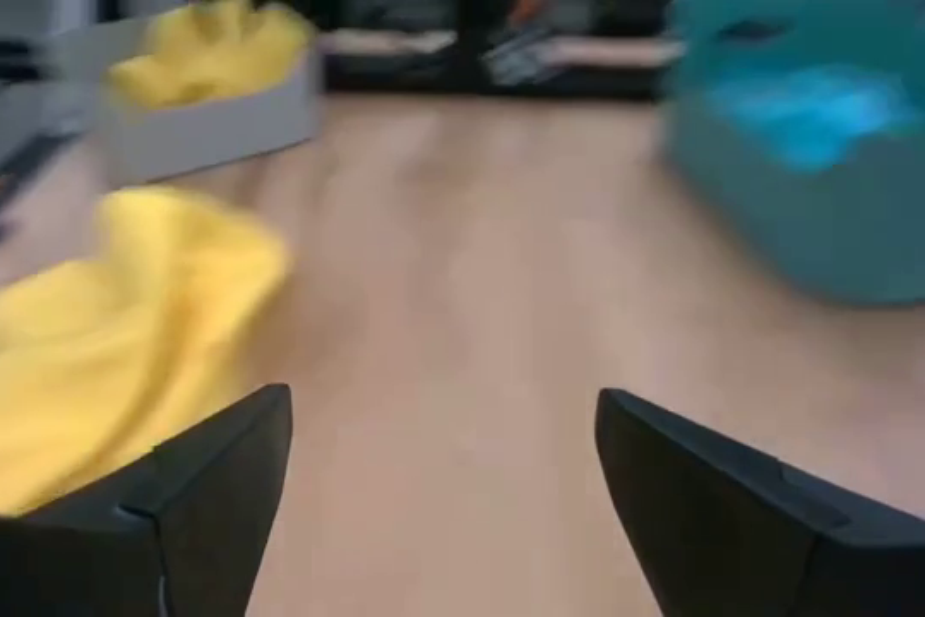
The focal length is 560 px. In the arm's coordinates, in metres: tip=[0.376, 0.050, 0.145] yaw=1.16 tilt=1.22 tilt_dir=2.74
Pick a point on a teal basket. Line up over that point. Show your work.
Teal basket: pixel (823, 189)
Spot straight below the gripper: below the image
Gap right in the image ≈ 0.232 m
Gap up in the image ≈ 0.217 m
Image right, in the arm's axes = (cos(yaw), sin(yaw)) = (cos(1.16), sin(1.16)) = (0.399, 0.917)
Image up, in the arm's axes = (-sin(yaw), cos(yaw)) = (-0.917, 0.399)
Move = gap right × image right + gap up × image up = 0.232 × (0.399, 0.917) + 0.217 × (-0.917, 0.399) = (-0.106, 0.299) m
Goal = tip + move = (0.376, 0.050) + (-0.106, 0.299) = (0.270, 0.349) m
Distance to move = √((-0.106)² + 0.299²) = 0.317 m
Lined up to begin with (within 0.02 m)? 0.317 ≥ 0.02, so no
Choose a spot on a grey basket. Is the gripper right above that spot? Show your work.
Grey basket: pixel (226, 144)
Spot straight below the gripper: below the image
Gap right in the image ≈ -0.147 m
Gap up in the image ≈ 0.346 m
Image right, in the arm's axes = (cos(yaw), sin(yaw)) = (cos(1.16), sin(1.16)) = (0.399, 0.917)
Image up, in the arm's axes = (-sin(yaw), cos(yaw)) = (-0.917, 0.399)
Move = gap right × image right + gap up × image up = -0.147 × (0.399, 0.917) + 0.346 × (-0.917, 0.399) = (-0.376, 0.003) m
Goal = tip + move = (0.376, 0.050) + (-0.376, 0.003) = (0.000, 0.053) m
Distance to move = √((-0.376)² + 0.003²) = 0.376 m
Lined up (within 0.02 m)? 0.376 ≥ 0.02, so no
